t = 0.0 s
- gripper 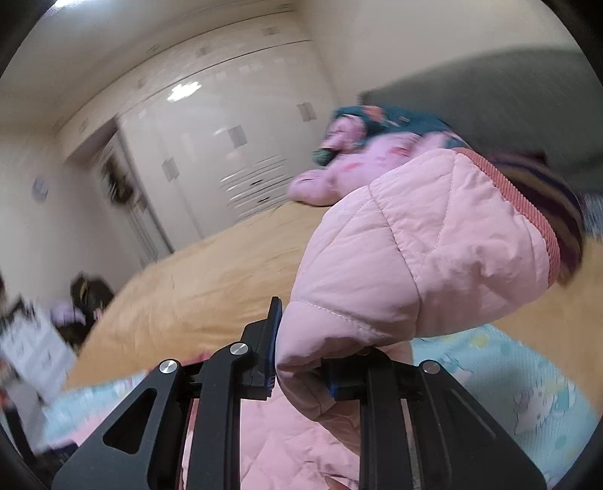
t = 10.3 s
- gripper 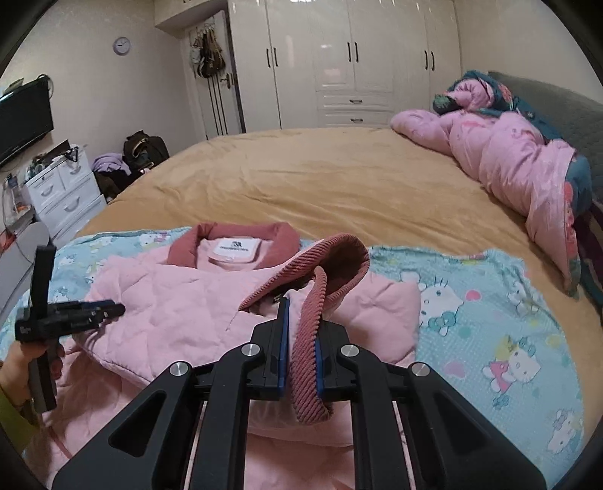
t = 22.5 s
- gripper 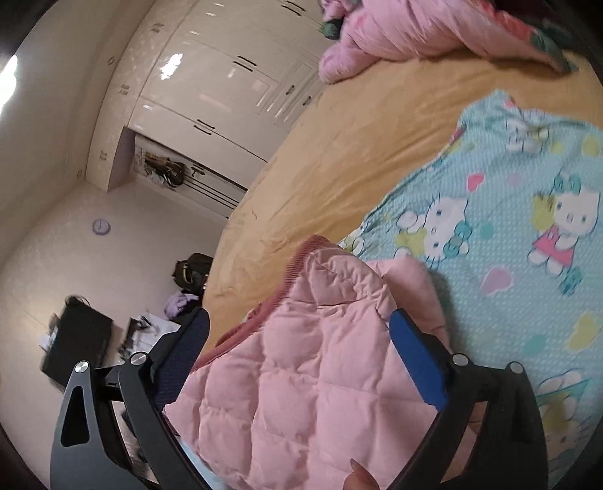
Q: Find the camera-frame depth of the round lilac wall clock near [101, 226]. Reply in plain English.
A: 195 centimetres, roughly.
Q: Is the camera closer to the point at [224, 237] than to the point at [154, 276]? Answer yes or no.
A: Yes.
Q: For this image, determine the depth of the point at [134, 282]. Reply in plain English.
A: 192 centimetres.
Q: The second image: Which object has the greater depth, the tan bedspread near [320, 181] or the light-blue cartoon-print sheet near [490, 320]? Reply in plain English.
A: The tan bedspread is further away.
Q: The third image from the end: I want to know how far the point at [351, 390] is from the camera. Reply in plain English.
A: Close to 6 centimetres.
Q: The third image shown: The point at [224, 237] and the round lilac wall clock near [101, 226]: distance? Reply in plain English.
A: They're about 182 centimetres apart.
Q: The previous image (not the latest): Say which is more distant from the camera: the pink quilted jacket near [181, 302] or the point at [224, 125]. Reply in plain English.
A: The point at [224, 125] is more distant.
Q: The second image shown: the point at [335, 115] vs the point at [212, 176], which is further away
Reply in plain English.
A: the point at [335, 115]
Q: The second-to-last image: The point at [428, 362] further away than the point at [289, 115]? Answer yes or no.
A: No.
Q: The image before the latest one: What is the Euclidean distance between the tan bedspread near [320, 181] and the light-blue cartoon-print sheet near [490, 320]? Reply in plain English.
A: approx 55 centimetres
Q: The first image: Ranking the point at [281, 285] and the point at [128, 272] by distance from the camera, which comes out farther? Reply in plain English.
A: The point at [128, 272] sits farther back.
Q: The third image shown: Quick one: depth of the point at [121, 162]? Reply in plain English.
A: Roughly 226 centimetres.
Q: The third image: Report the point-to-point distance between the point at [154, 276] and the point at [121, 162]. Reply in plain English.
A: That's roughly 166 centimetres.
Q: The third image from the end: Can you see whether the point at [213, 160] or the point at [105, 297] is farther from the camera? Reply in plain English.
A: The point at [213, 160] is deeper.
